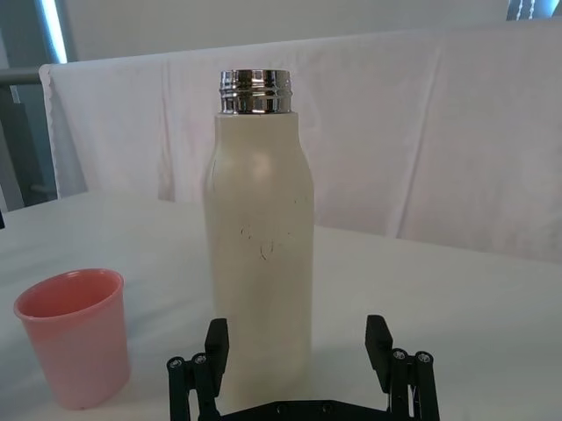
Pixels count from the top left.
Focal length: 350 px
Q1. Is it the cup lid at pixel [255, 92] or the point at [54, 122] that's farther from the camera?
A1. the point at [54, 122]

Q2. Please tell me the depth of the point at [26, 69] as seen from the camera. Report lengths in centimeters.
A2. around 100.4 centimeters

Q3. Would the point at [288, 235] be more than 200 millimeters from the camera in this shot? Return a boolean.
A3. false

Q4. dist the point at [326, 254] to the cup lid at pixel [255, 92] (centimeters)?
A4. around 36.0 centimeters

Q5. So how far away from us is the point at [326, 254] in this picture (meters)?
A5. around 0.497 meters

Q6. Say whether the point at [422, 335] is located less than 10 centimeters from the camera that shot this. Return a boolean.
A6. false

